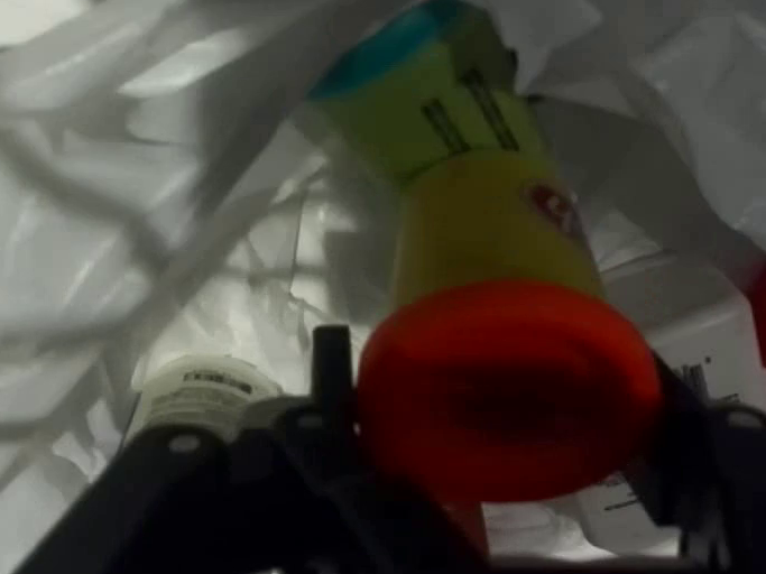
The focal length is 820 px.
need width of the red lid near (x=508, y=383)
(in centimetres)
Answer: 4.9
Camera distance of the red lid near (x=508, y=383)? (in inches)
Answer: 5.3
